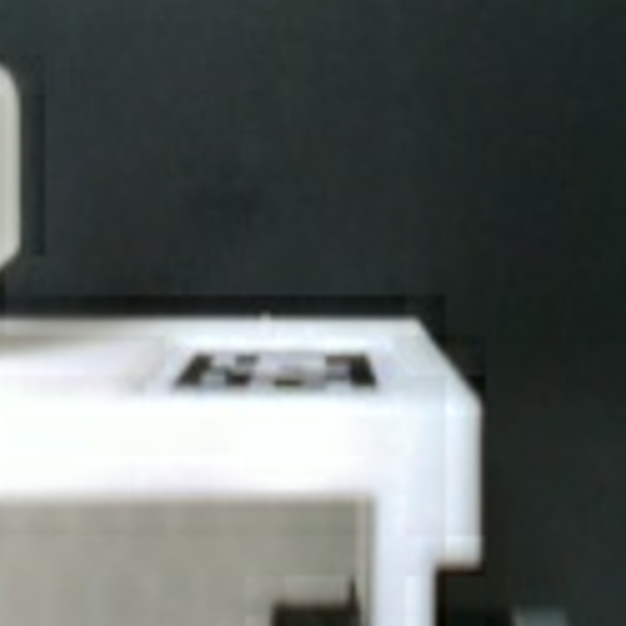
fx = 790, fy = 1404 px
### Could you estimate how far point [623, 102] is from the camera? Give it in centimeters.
11 cm

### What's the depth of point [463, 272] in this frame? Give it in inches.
4 in

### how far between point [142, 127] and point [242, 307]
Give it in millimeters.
21 mm

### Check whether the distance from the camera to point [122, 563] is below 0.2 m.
Yes

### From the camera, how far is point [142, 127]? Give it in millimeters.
116 mm

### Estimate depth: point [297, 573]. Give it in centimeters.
9 cm

